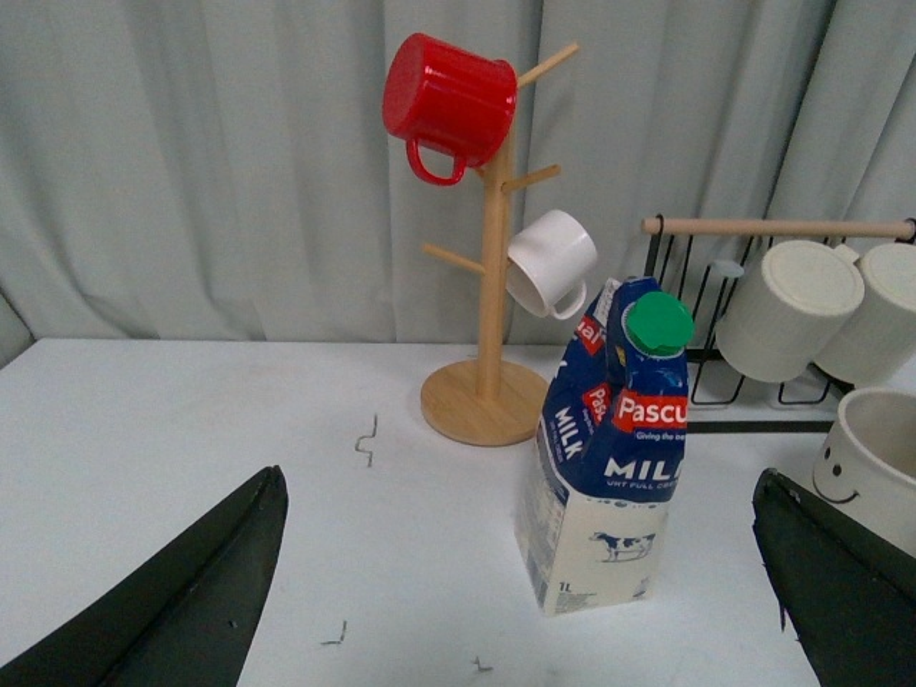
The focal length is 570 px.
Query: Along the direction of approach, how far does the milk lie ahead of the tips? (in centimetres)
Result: 14.3cm
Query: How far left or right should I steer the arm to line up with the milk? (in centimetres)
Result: 6.6cm to the right
